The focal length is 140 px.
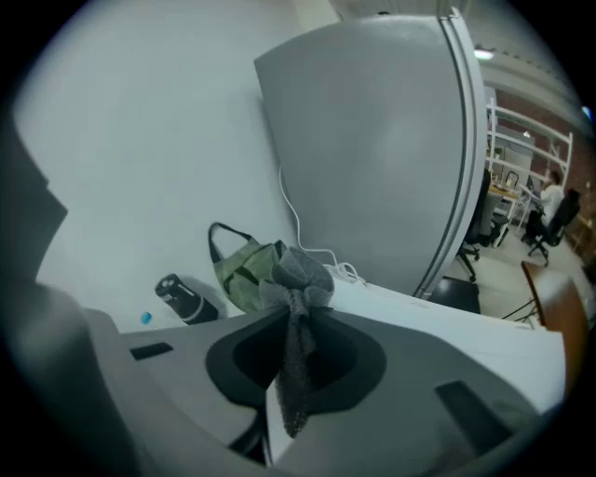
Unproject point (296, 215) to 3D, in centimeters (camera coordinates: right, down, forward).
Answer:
(-0.9, -7.9, 53.2)

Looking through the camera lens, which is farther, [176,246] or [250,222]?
[250,222]

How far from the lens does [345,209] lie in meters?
0.428

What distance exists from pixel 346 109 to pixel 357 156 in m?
0.124

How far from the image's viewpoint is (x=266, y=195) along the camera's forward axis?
53.5 centimetres

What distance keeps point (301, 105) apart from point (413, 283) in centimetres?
69.1

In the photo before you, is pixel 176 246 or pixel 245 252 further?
pixel 245 252

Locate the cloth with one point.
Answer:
[298,279]

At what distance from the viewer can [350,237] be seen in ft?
1.551

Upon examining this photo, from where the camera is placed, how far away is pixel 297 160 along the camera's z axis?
0.411 meters

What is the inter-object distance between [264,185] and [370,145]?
1.264ft

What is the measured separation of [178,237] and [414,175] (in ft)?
2.150

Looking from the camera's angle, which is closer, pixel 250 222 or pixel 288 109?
pixel 288 109

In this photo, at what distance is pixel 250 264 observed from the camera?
0.364m

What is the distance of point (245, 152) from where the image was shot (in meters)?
0.433

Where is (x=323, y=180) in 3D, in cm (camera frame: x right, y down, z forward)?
(7.6, -17.1, 41.0)

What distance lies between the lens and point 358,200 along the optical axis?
39.3cm

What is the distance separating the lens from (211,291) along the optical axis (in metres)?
0.408
